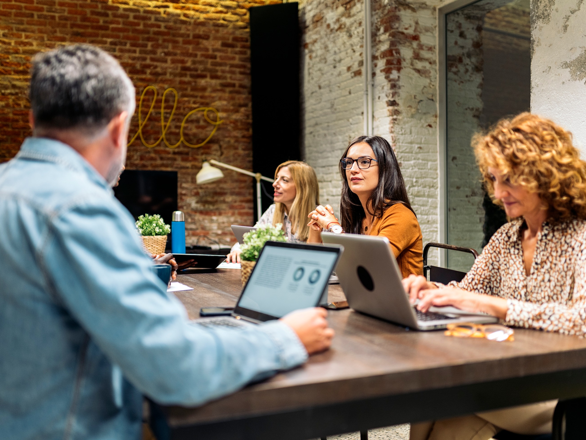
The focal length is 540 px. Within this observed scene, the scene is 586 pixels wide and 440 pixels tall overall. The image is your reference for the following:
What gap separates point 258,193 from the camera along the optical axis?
5307 mm

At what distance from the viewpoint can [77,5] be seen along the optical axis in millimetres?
5366

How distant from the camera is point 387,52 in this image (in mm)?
4397

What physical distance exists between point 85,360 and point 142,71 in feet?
16.9

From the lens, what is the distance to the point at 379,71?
451 cm

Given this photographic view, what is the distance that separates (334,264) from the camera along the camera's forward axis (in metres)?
1.16

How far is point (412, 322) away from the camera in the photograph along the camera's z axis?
4.09ft

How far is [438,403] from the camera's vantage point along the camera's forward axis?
3.22 ft

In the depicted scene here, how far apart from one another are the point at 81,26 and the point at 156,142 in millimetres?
1338

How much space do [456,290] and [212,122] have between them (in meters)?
4.75

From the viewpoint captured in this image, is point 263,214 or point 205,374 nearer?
point 205,374

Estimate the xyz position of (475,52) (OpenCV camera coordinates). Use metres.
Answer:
(1.48, -1.36, 4.34)

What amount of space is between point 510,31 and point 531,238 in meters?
2.89

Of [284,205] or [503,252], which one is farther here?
[284,205]

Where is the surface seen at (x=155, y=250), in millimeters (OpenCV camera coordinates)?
(-637, 140, 2485)

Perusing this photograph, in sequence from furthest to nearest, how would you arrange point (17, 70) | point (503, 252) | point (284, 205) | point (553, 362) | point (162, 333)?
point (17, 70), point (284, 205), point (503, 252), point (553, 362), point (162, 333)

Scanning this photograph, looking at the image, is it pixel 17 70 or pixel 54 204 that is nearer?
pixel 54 204

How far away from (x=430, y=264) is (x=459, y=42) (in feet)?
6.13

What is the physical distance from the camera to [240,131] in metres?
5.89

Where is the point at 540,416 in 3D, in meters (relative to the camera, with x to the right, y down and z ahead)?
(0.61, 0.48, 1.32)

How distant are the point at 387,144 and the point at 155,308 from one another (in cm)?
203

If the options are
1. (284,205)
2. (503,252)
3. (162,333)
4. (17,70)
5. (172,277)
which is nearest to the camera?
(162,333)

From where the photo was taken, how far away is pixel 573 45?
2888 millimetres
